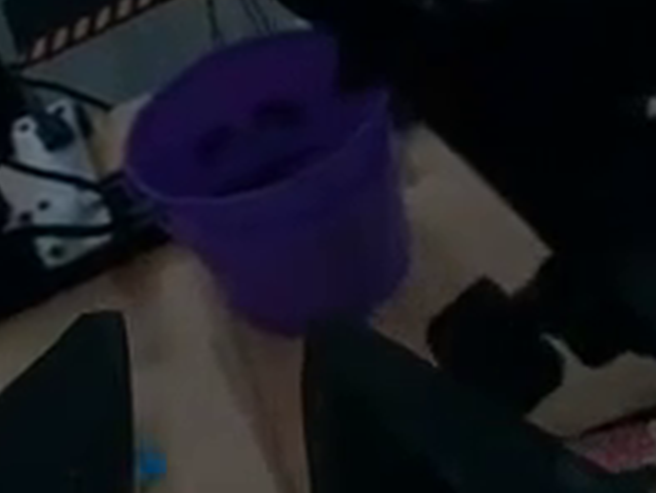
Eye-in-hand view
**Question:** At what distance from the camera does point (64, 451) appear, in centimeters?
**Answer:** 7.2 cm or so.

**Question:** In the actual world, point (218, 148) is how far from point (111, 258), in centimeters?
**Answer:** About 11.0 cm.

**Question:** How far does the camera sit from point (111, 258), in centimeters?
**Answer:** Roughly 69.0 cm.

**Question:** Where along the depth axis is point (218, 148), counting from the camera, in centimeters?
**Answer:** The depth is 64.4 cm.

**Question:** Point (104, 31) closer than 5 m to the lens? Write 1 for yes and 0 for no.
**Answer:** 1

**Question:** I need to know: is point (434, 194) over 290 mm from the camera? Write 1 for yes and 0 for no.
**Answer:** 1

